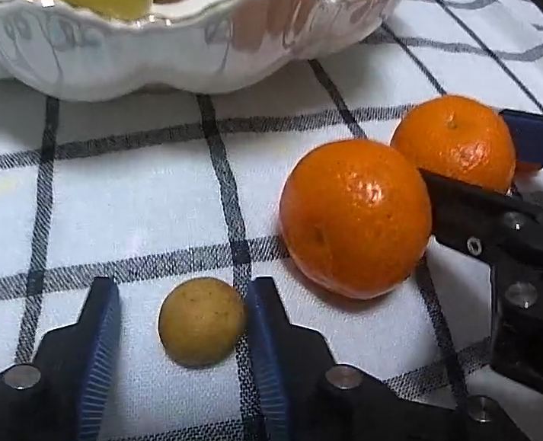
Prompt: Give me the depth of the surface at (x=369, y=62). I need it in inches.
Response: About 8.5 in.

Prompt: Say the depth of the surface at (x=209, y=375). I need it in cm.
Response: It's about 12.1 cm away.

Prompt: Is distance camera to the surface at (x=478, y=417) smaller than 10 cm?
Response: yes

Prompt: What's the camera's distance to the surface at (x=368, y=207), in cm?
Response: Around 11.7 cm.

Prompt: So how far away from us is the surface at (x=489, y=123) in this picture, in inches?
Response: It's roughly 5.8 in from the lens.

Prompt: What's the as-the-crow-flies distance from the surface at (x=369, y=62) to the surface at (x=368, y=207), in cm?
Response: The distance is about 12.5 cm.

